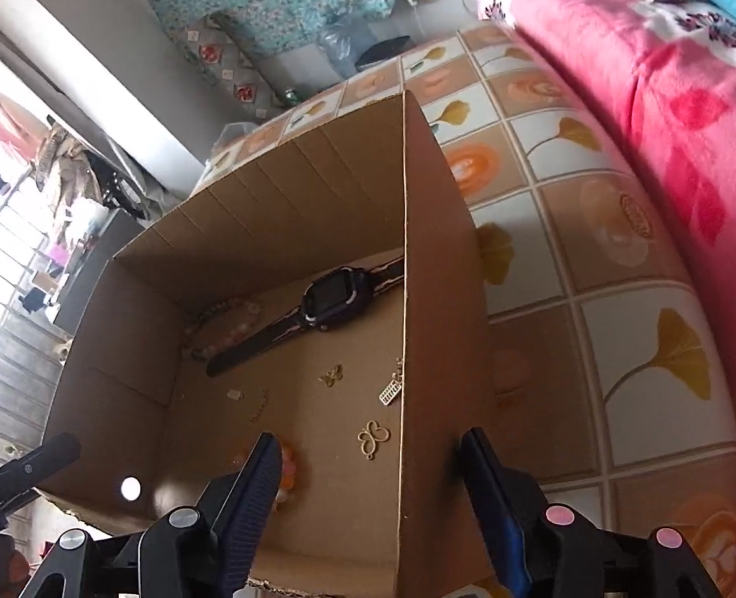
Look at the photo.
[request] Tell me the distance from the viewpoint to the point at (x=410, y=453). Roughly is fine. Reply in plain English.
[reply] 9cm or so.
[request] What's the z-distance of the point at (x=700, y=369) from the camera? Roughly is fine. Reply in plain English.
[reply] Approximately 14cm.
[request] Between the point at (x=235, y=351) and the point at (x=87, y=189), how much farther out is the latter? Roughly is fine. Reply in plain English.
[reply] 120cm farther.
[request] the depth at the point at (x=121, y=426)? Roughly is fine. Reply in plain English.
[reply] That's 27cm.
